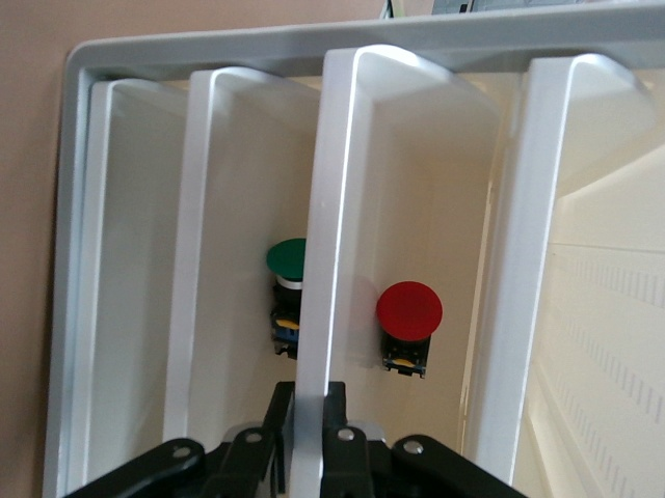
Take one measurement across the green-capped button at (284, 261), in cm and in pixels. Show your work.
True span ≈ 2.4 cm
Opposite edges: (283, 278), (287, 239)
Apparent span = sqrt((287 - 283)^2 + (278 - 239)^2) = 39 px
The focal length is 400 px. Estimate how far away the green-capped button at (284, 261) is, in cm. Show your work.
Distance = focal length * true span / apparent span = 400 * 2.4 / 39 = 24.6 cm
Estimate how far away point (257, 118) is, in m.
0.21
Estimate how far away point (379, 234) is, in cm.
21.6
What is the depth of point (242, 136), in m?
0.20
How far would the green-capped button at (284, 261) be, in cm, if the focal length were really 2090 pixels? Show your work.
Distance = focal length * true span / apparent span = 2090 * 2.4 / 39 = 128.6 cm
